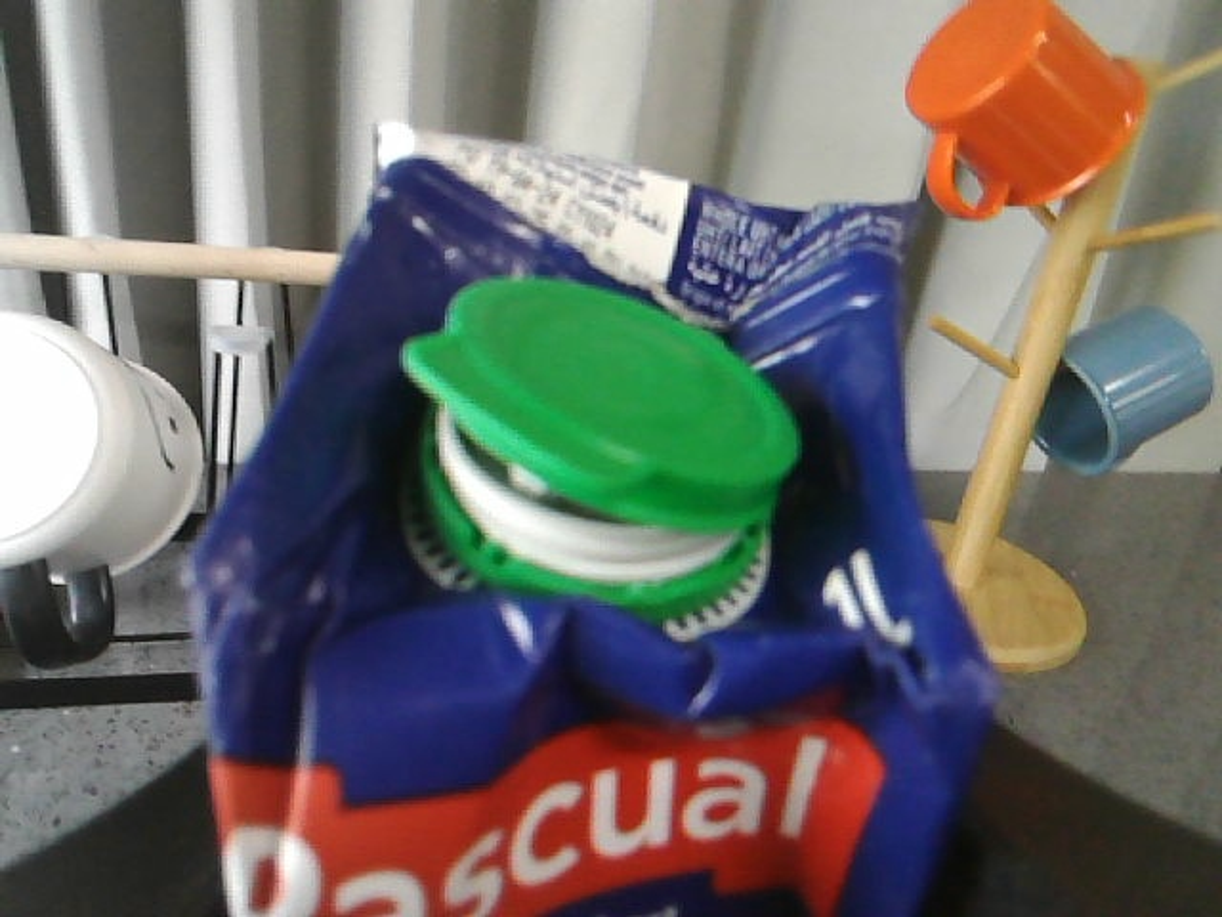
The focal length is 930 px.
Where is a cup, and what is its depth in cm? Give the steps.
Location: (1024, 104)
Edge pixels: (935, 35), (1084, 183)
Apparent span = sqrt((1084 - 935)^2 + (183 - 35)^2) = 210 px
Actual span ≈ 8.8 cm
Distance from the camera = focal length * actual span / apparent span = 930 * 8.8 / 210 = 39.0 cm
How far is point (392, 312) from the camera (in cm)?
8.0
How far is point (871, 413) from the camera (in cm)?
7.5
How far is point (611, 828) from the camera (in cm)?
6.7
